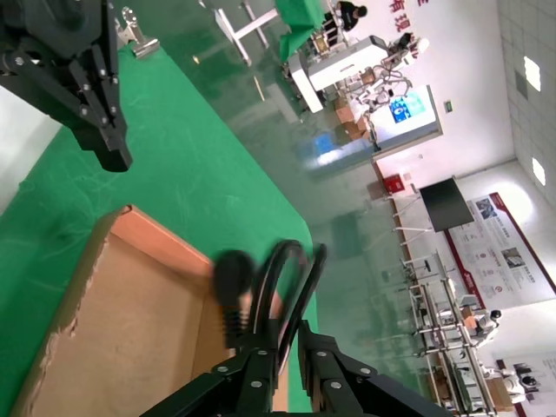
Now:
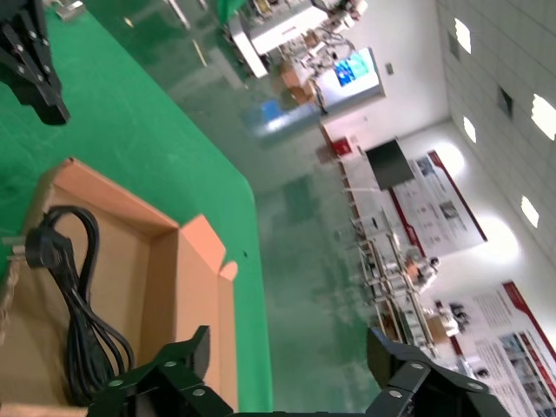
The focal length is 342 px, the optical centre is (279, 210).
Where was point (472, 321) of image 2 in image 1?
[542, 388]
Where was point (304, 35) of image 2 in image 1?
[362, 72]
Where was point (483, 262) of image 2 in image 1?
[555, 321]
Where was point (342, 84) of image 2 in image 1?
[397, 121]
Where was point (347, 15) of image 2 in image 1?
[408, 53]
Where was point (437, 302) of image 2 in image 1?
[499, 361]
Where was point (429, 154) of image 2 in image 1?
[491, 195]
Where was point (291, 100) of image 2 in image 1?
[344, 135]
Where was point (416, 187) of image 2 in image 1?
[475, 230]
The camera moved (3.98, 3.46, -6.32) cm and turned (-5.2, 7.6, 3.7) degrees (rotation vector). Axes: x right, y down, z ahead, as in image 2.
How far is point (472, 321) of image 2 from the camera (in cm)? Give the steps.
In image 1: (542, 388)
Lens distortion: small
Corrected for the turn = (542, 388) rotated by (5.2, -7.6, -3.7) degrees = (477, 324)
Shift in x = 477 - 472 = 5 px, too small to triangulate
Estimated depth ≈ 444.2 cm
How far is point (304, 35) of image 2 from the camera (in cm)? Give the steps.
In image 1: (362, 72)
Lens distortion: small
Corrected for the turn = (362, 72) rotated by (5.2, -7.6, -3.7) degrees = (307, 34)
Shift in x = 307 - 304 = 3 px, too small to triangulate
Estimated depth ≈ 441.8 cm
